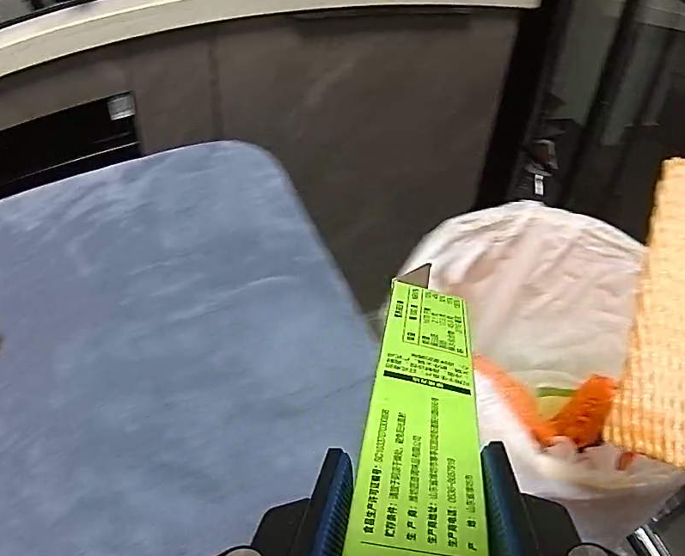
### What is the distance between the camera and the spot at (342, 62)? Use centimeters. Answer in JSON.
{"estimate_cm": 75.1}

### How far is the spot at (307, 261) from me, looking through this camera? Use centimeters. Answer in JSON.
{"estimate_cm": 35.1}

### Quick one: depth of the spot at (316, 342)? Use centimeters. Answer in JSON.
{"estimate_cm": 30.5}

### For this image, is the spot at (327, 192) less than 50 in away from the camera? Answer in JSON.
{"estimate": true}

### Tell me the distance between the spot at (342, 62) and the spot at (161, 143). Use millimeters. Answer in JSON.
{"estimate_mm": 291}

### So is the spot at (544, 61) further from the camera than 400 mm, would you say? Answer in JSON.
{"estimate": true}

